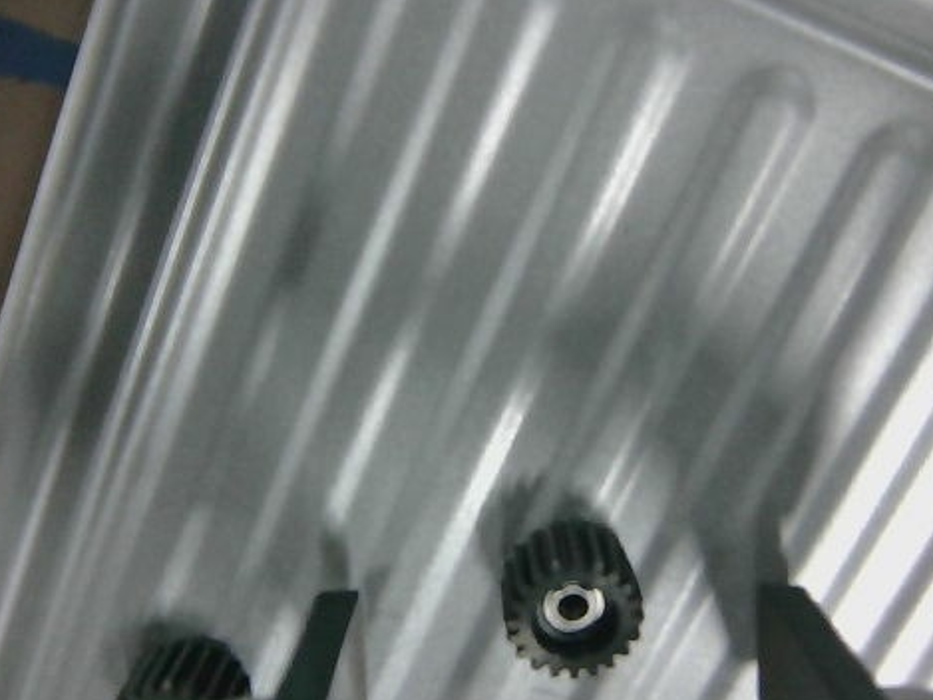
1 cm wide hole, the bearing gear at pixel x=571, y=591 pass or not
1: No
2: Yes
1: No

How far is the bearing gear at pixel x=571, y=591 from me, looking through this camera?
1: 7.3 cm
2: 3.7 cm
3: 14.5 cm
3: 14.5 cm

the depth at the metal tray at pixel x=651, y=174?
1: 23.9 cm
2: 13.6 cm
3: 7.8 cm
2: 13.6 cm

